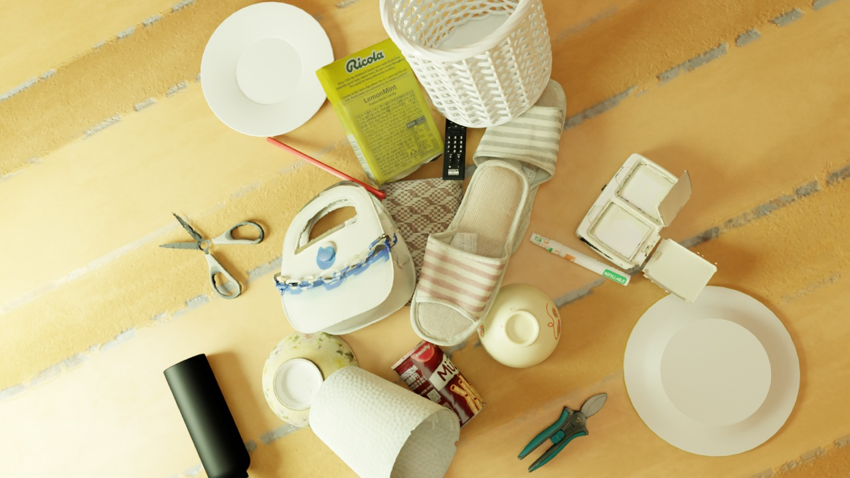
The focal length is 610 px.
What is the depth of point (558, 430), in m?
0.825
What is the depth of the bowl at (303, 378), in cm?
85.7
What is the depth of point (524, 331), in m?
0.788
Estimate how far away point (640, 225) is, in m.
0.753
